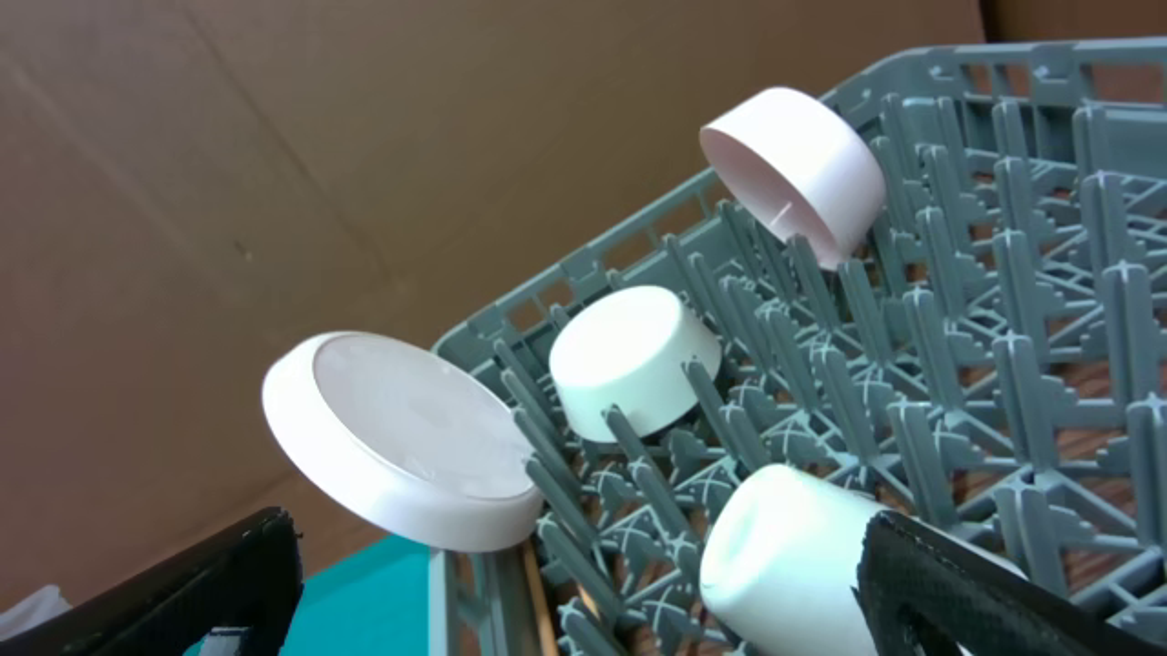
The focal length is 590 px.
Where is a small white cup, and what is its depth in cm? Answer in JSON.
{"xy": [792, 161], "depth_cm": 30.6}
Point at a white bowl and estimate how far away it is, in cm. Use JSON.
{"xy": [403, 438], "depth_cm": 31.9}
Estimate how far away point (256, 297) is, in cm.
60.9
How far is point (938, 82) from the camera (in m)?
0.478
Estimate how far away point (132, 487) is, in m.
0.690
